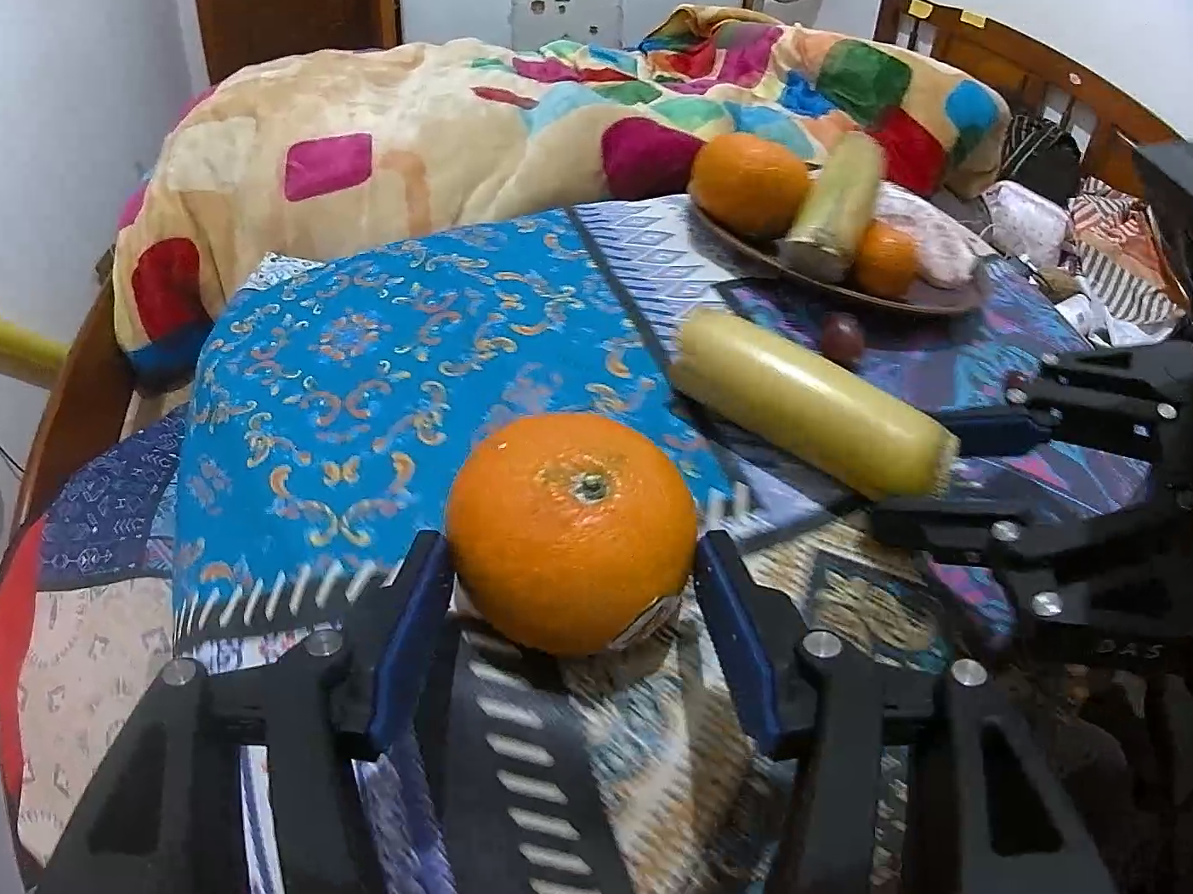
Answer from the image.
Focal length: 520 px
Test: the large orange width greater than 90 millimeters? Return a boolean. False
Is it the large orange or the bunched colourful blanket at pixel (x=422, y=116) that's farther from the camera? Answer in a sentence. That would be the bunched colourful blanket.
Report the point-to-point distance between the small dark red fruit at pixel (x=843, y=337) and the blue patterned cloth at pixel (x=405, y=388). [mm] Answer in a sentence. They're about 186 millimeters apart.
